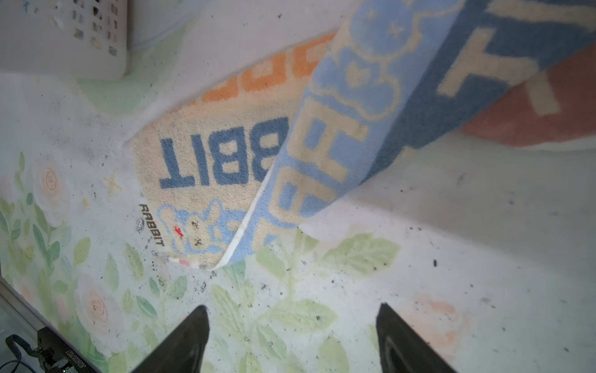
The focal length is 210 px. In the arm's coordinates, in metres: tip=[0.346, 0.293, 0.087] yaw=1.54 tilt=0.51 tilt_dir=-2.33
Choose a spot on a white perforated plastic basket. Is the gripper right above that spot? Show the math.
White perforated plastic basket: pixel (60, 36)
Spot straight below the gripper: (326, 254)
Error right in the image: about -0.183 m
Error up in the image: about 0.150 m
Image right, in the arm's axes = (cos(yaw), sin(yaw)) = (cos(1.54), sin(1.54)) = (0.031, 1.000)
Image up, in the arm's axes = (-sin(yaw), cos(yaw)) = (-1.000, 0.031)
Move = error right * image right + error up * image up = -0.183 * (0.031, 1.000) + 0.150 * (-1.000, 0.031) = (-0.156, -0.178) m
Target = tip + move = (0.346, 0.293) + (-0.156, -0.178) = (0.190, 0.115) m
Length of the move = sqrt((-0.156)^2 + (-0.178)^2) = 0.237 m
Lined up (within 0.02 m)? 0.237 >= 0.02, so no
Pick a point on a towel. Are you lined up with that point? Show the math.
Towel: pixel (251, 158)
Spot straight below the gripper: (326, 254)
Error right in the image: about -0.062 m
Error up in the image: about 0.069 m
Image right, in the arm's axes = (cos(yaw), sin(yaw)) = (cos(1.54), sin(1.54)) = (0.031, 1.000)
Image up, in the arm's axes = (-sin(yaw), cos(yaw)) = (-1.000, 0.031)
Move = error right * image right + error up * image up = -0.062 * (0.031, 1.000) + 0.069 * (-1.000, 0.031) = (-0.071, -0.060) m
Target = tip + move = (0.346, 0.293) + (-0.071, -0.060) = (0.275, 0.233) m
Length of the move = sqrt((-0.071)^2 + (-0.060)^2) = 0.093 m
Lined up (within 0.02 m)? 0.093 >= 0.02, so no
